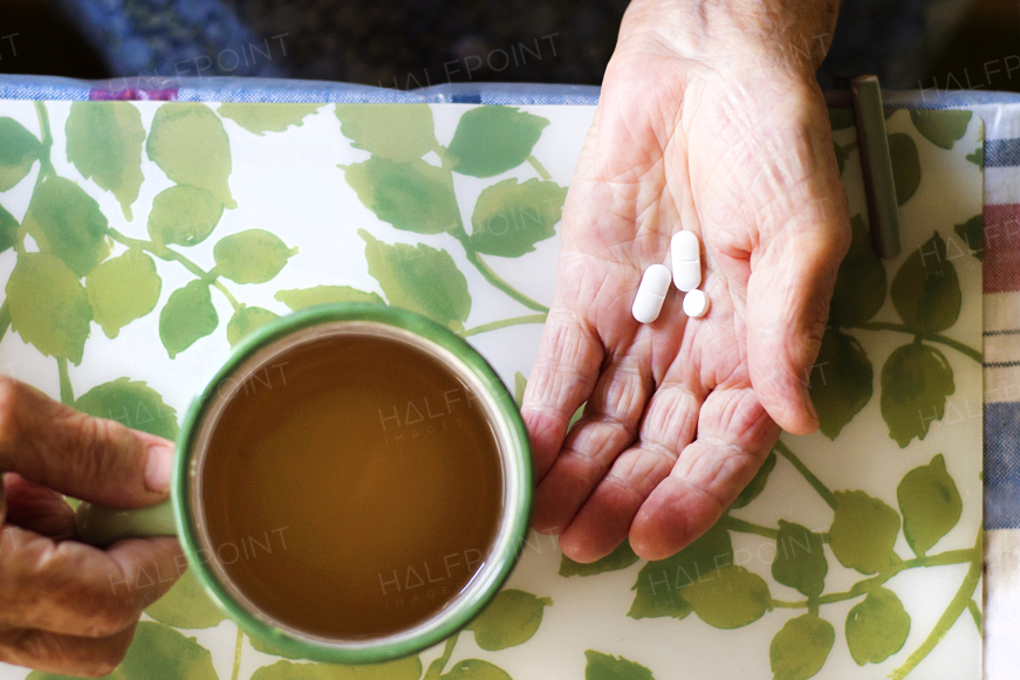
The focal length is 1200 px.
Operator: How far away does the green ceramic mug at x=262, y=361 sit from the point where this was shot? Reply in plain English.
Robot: From the viewpoint of this photo, the green ceramic mug at x=262, y=361 is 334 mm away.
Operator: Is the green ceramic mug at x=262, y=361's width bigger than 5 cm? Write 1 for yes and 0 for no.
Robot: 1
